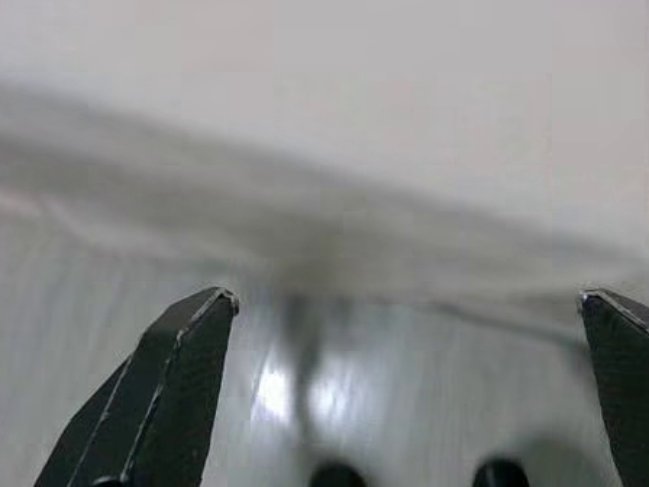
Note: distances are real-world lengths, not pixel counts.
The Euclidean distance from the spot at x=44, y=50 to the spot at x=36, y=18 measures 14 millimeters.
How much farther the spot at x=304, y=384 is than the spot at x=36, y=18 from the camera: 431 millimeters.
The spot at x=157, y=116 lies at roughly 273 millimeters from the camera.
